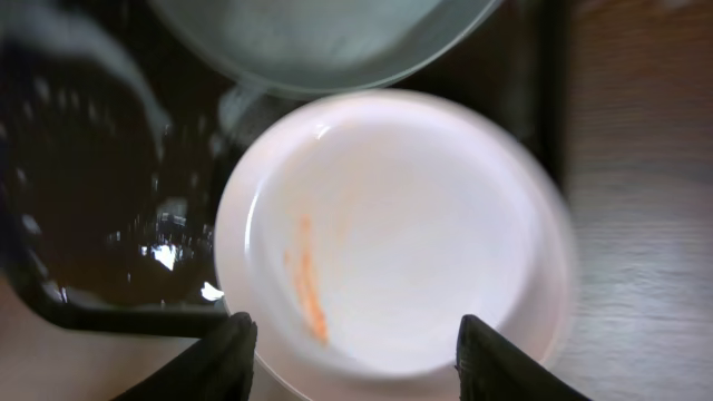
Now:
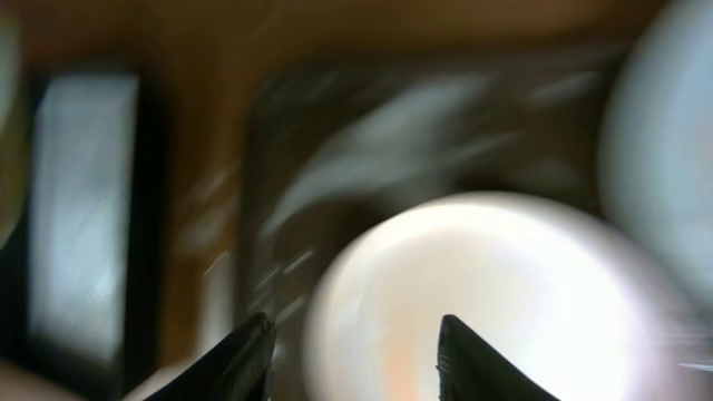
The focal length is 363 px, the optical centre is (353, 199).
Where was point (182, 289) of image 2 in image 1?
out of view
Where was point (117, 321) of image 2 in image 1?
out of view
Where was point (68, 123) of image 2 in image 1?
out of view
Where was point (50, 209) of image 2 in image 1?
out of view
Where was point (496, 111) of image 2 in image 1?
out of view
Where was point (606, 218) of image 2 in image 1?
out of view
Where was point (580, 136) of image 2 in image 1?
out of view
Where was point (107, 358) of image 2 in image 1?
out of view
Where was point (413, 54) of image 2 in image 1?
out of view
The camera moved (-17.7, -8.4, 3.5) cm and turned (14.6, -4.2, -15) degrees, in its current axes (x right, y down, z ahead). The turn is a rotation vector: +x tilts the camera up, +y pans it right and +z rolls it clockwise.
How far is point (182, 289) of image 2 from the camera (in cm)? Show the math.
In image 1: out of view, so can't triangulate
Estimated depth ≈ 29.7 cm
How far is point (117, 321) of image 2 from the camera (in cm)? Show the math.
In image 1: out of view, so can't triangulate
Estimated depth ≈ 32.2 cm
